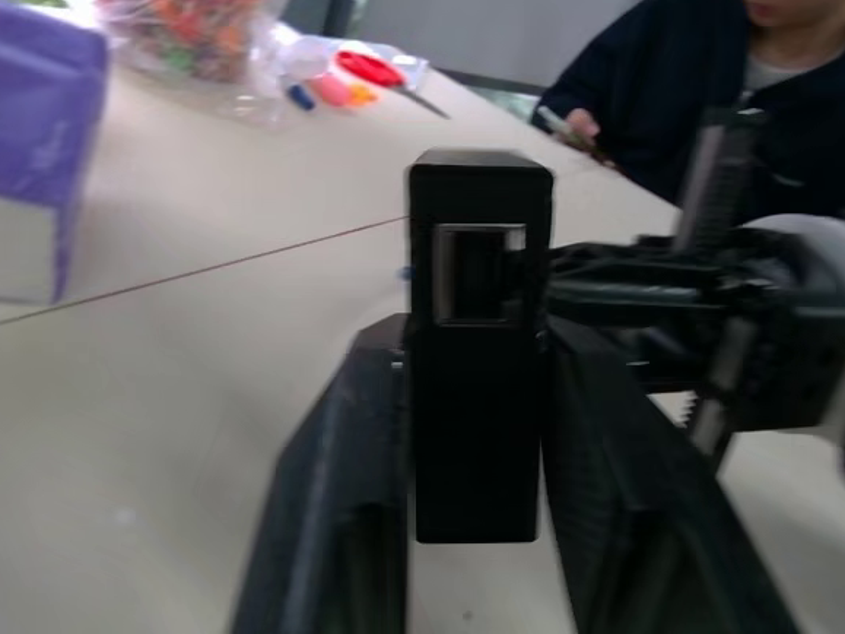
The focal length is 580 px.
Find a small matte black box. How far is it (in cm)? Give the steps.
Position in the image: (477, 344)
Edge pixels: (406, 346), (536, 347)
Size in pixels = sqrt((536 - 406)^2 + (347 - 346)^2) = 130 px
True size: about 1.9 cm
Distance from the camera = focal length * true size / size in pixels = 580 * 1.9 / 130 = 8.5 cm
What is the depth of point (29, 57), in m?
0.231
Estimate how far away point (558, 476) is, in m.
0.076
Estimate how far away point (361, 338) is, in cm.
8.7
